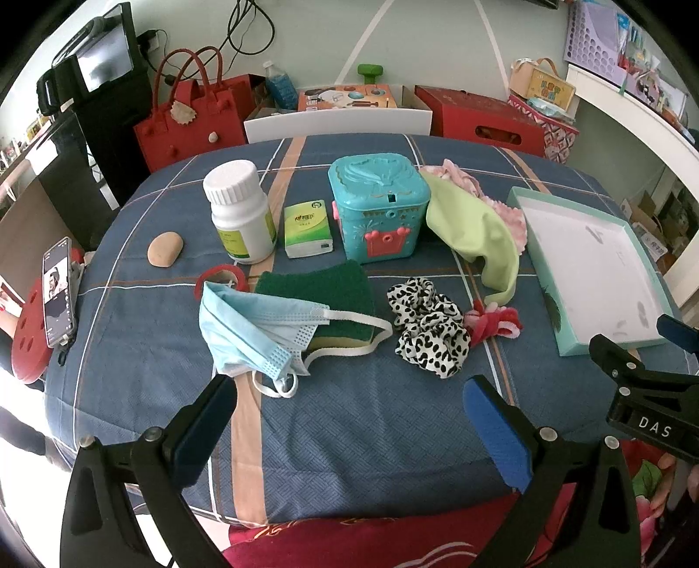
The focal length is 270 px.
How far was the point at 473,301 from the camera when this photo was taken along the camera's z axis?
220mm

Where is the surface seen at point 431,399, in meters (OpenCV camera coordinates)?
(0.064, 0.075, 0.188)

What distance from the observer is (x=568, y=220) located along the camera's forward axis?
30.0cm

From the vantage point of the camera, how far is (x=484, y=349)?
20.8cm

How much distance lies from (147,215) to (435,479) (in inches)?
19.75

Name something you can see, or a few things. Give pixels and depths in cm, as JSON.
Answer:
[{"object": "blue face mask", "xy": [249, 326], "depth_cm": 16.0}, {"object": "green sponge", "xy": [323, 293], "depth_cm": 20.8}, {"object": "table", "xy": [393, 437], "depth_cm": 17.3}]

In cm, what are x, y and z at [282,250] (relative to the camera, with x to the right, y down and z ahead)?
(-7.2, -5.4, 28.1)

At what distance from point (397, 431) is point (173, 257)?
304 mm

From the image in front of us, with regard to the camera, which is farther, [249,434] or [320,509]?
[249,434]

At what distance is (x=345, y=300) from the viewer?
8.00 inches

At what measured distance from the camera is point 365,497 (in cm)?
14.9

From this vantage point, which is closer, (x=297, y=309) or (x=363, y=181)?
(x=297, y=309)

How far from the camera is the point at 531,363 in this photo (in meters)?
0.20

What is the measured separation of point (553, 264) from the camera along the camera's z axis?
25.6 centimetres

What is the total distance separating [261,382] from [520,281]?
0.897ft

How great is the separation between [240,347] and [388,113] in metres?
0.54

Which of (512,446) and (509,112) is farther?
(509,112)

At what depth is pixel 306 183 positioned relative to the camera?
0.34m
